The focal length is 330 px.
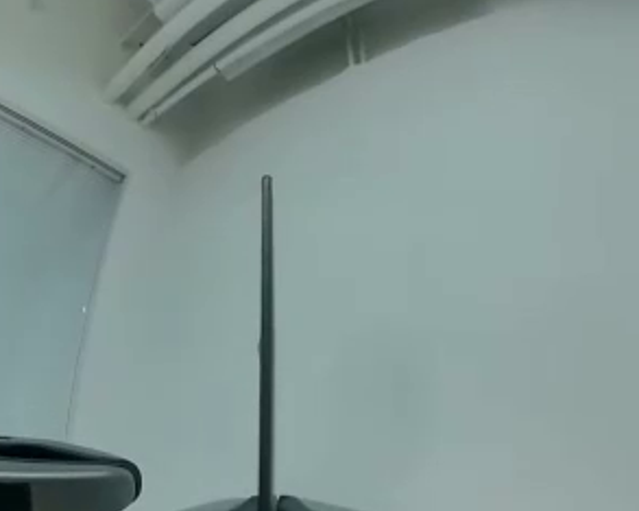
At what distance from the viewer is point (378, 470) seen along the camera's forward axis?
0.611 meters

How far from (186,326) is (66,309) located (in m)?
0.492

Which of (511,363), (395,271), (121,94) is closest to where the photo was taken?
(511,363)

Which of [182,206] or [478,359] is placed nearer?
[478,359]

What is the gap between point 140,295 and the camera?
1.299 m

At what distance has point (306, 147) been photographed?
1.172m

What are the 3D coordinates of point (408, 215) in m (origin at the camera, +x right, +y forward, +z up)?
(0.228, 0.864, 0.106)

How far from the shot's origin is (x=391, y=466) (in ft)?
1.989

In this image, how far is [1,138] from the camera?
92.6 centimetres

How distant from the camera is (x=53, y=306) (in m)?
0.988

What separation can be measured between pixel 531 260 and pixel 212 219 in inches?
41.80

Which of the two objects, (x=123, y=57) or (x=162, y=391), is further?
(x=123, y=57)

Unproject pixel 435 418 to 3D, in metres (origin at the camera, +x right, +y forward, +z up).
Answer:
(0.252, 0.622, -0.325)

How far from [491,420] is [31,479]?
0.714 m

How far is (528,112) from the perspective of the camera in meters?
0.802

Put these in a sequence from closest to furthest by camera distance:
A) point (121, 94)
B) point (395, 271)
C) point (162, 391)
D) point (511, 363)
point (511, 363)
point (395, 271)
point (162, 391)
point (121, 94)

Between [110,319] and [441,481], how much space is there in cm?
127.5

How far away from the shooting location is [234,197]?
1.259 m

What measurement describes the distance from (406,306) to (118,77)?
1.552m

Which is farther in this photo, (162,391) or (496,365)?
(162,391)

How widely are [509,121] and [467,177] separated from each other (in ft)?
0.655

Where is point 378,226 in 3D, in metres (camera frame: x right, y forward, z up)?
(0.156, 0.898, 0.080)

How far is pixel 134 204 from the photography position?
138.1 centimetres
